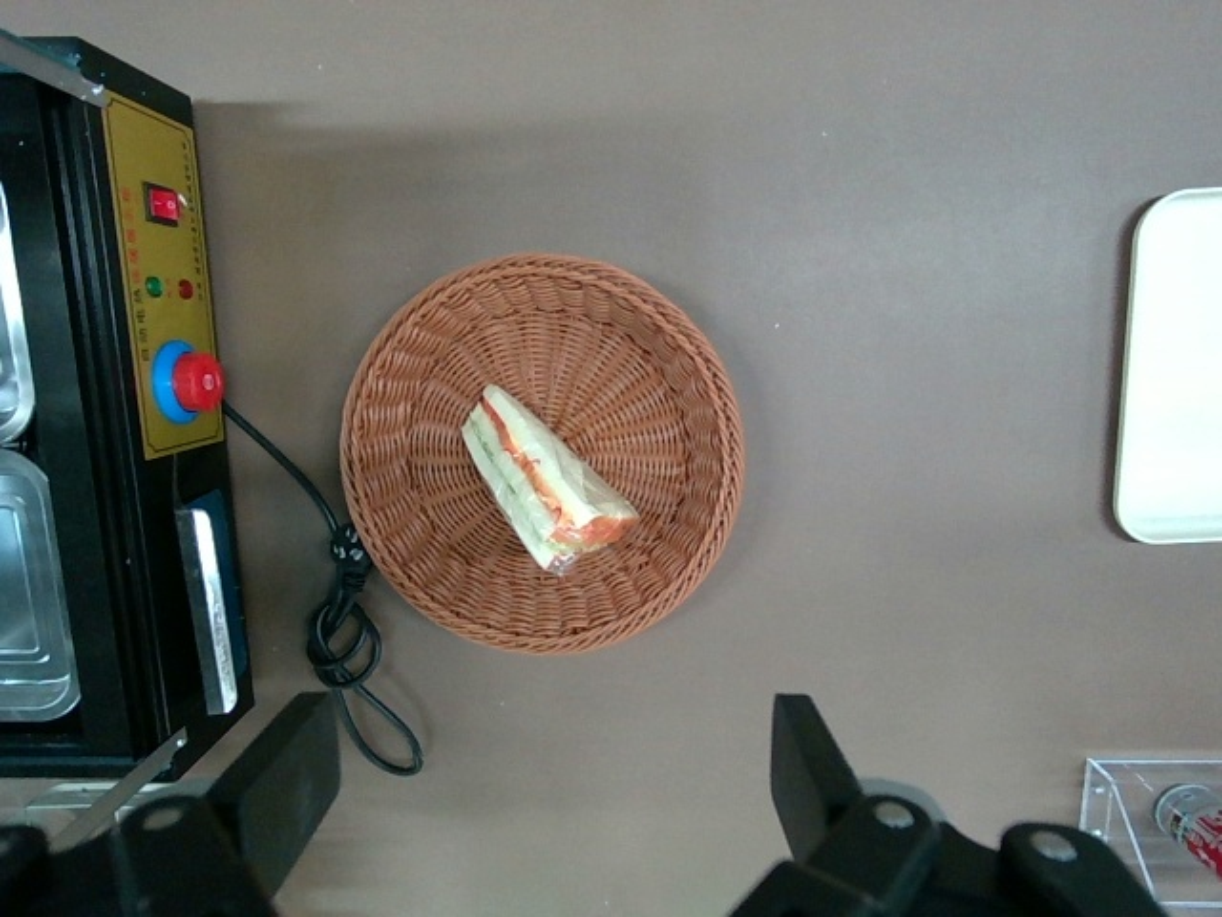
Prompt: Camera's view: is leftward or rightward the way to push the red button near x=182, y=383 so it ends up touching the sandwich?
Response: rightward

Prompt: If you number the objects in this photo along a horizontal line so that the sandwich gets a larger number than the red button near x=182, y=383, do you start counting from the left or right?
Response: left

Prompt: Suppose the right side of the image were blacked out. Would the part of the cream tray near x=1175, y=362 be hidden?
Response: yes

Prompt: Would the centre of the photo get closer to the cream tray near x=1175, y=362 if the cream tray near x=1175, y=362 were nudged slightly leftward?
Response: yes

